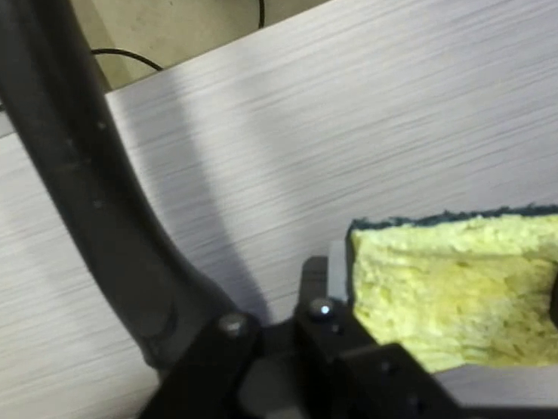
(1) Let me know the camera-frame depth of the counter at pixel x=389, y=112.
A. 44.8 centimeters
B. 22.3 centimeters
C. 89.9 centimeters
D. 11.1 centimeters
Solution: B. 22.3 centimeters
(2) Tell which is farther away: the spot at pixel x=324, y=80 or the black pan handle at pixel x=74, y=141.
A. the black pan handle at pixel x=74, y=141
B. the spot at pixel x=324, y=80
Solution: B. the spot at pixel x=324, y=80
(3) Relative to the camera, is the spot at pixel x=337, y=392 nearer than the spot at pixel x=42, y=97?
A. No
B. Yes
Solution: B. Yes
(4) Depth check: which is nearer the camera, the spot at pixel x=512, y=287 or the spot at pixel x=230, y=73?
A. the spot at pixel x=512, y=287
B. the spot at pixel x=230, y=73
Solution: A. the spot at pixel x=512, y=287
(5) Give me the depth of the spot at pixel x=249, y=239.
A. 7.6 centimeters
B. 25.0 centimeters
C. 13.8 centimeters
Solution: B. 25.0 centimeters
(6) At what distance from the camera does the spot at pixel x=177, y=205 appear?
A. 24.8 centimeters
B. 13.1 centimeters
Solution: A. 24.8 centimeters
